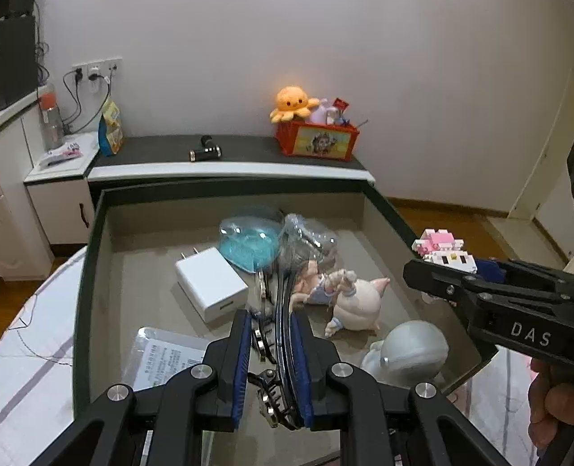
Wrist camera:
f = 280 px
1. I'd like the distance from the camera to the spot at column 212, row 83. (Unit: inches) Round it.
about 42 in
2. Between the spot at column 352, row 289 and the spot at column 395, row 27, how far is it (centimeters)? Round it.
about 144 cm
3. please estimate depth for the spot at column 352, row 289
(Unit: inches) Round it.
about 8 in
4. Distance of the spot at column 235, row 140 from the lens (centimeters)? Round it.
about 119 cm
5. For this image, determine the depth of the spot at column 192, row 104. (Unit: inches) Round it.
about 43 in
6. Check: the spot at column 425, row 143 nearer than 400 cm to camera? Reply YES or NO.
YES
